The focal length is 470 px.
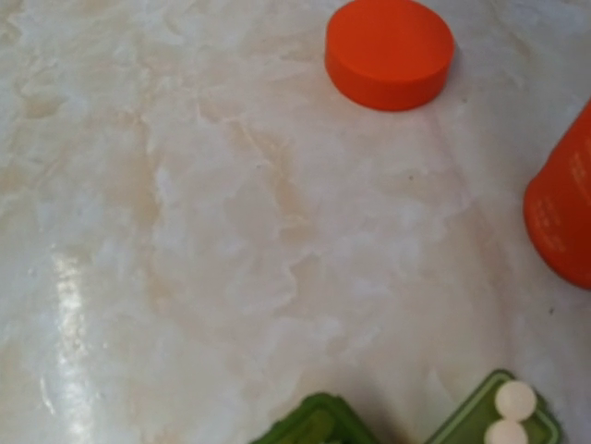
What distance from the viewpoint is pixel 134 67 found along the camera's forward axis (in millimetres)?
198

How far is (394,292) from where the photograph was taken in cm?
15.1

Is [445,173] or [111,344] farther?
[445,173]

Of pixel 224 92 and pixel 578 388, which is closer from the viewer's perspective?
pixel 578 388

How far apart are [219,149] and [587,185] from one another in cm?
12.6

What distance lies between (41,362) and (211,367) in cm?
5.9

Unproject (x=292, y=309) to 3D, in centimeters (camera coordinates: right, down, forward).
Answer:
(0.0, 2.8, 14.9)

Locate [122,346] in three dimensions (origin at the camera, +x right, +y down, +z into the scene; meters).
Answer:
(-0.055, 0.040, 0.145)

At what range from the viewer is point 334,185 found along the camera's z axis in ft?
0.553

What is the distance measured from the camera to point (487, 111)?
18.2 centimetres

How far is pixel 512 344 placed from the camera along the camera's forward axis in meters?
0.141

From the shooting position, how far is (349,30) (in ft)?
0.586

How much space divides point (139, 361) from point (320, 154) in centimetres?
9.7

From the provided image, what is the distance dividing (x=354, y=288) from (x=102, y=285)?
8.5 centimetres

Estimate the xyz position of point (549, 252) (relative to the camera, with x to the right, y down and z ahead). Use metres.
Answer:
(0.087, 0.010, 0.146)

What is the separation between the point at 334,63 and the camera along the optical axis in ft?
0.581

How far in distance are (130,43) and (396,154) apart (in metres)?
0.132

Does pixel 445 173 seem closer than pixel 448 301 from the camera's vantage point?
No

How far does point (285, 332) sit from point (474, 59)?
0.144 metres

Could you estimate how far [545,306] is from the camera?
0.480ft

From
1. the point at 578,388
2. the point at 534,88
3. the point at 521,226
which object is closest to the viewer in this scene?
the point at 578,388

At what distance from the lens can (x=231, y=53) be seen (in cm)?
19.9

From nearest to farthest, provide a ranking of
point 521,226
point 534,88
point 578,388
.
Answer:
1. point 578,388
2. point 521,226
3. point 534,88
